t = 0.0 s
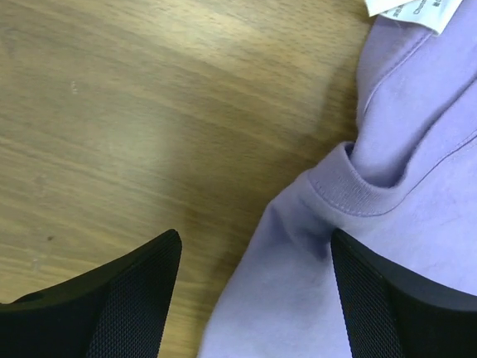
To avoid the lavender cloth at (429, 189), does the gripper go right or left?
Left
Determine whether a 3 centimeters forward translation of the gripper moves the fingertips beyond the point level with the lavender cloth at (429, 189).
Yes
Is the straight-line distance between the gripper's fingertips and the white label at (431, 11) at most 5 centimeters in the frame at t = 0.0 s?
No
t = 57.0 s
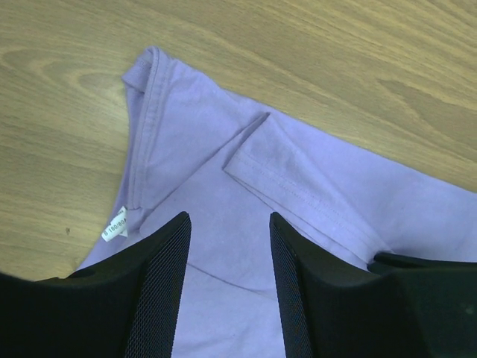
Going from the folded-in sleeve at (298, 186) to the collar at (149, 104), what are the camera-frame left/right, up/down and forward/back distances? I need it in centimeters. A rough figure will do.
11 centimeters to the left; 6 centimeters up; 4 centimeters back
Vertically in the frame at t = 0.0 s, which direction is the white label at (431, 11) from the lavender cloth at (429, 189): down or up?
Up
